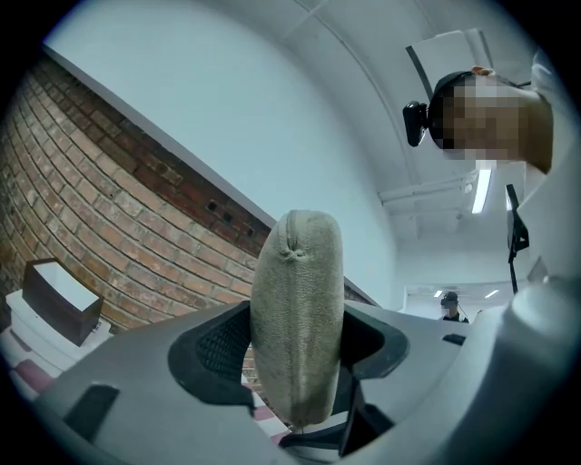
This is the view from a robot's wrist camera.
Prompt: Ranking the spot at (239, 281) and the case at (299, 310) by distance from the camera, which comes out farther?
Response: The spot at (239, 281), I'd say.

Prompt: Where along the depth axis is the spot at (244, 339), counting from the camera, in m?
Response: Approximately 0.085 metres.

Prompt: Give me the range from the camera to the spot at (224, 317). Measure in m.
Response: It's about 0.073 metres away.

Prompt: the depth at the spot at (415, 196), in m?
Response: 1.454 metres.

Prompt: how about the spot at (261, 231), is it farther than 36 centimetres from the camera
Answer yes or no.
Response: yes

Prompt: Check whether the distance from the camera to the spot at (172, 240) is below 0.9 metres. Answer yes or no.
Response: yes

